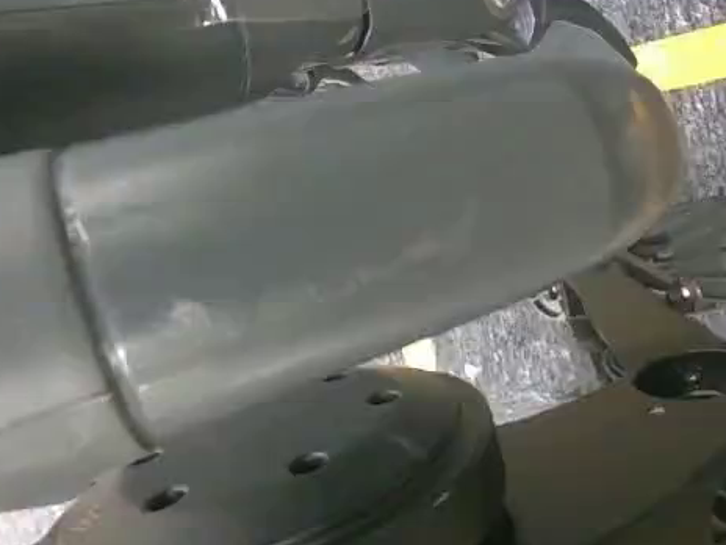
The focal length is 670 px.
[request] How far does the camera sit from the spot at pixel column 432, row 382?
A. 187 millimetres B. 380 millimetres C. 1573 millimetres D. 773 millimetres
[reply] A
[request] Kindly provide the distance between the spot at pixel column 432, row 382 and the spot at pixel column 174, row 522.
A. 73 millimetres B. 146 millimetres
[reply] A
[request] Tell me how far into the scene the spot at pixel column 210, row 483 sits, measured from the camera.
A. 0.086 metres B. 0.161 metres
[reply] B
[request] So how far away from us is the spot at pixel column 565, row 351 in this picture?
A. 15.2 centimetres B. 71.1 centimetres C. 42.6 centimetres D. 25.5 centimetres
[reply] B
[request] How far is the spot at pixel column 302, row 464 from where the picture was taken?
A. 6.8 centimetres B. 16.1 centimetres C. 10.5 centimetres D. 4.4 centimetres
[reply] B
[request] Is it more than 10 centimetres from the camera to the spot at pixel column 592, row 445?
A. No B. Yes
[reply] B
